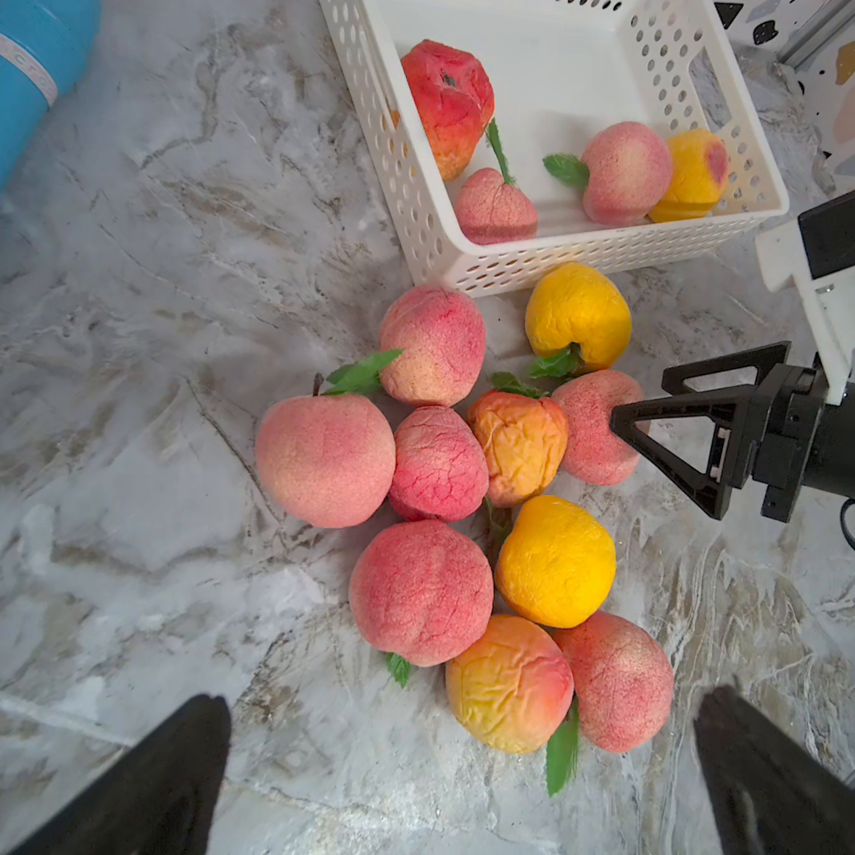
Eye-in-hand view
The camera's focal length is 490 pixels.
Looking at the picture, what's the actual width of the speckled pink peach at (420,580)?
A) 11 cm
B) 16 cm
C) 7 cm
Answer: C
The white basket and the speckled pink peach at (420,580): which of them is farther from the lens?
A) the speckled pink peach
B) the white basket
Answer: B
